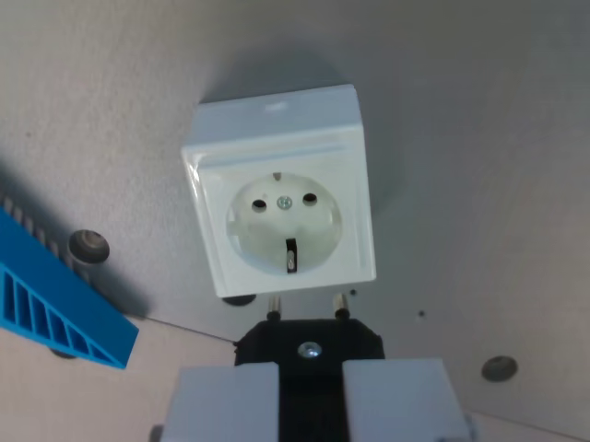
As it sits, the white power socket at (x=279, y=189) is 5.2cm tall.
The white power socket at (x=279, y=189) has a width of 5.9cm.
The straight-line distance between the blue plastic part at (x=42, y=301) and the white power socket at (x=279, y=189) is 11.1cm.
